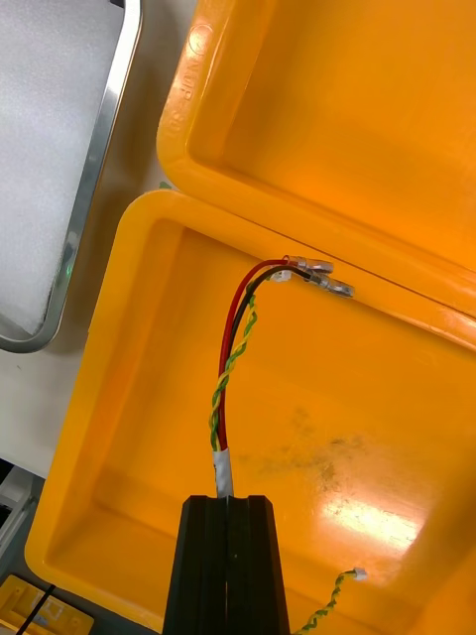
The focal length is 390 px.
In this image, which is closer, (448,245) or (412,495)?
(448,245)

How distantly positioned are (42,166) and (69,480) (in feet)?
0.69

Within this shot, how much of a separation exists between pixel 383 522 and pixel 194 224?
0.906ft

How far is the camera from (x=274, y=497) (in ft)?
1.04

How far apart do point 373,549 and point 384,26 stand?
368 mm

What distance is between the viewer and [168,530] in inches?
13.59

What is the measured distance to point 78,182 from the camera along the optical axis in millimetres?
256

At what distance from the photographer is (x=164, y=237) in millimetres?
232

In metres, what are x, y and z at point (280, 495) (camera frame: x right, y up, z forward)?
(0.041, -0.144, 0.315)

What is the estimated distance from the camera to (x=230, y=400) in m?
0.30

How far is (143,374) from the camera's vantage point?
11.87 inches

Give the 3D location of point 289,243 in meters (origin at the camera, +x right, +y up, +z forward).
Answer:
(0.029, 0.036, 0.193)

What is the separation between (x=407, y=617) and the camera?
13.14 inches

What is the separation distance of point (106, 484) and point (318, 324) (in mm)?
230

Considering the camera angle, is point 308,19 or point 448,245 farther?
point 448,245

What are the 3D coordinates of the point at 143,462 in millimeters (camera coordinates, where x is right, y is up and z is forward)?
(-72, -122, 327)

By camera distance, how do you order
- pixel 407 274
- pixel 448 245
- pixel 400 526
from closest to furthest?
pixel 407 274
pixel 448 245
pixel 400 526

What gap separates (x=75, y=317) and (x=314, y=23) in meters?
0.25

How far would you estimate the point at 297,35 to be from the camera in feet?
0.73

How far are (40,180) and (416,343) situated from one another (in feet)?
0.91

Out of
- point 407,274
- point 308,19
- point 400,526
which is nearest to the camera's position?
point 407,274

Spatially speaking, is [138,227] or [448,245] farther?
[448,245]

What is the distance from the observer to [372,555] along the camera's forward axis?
320mm
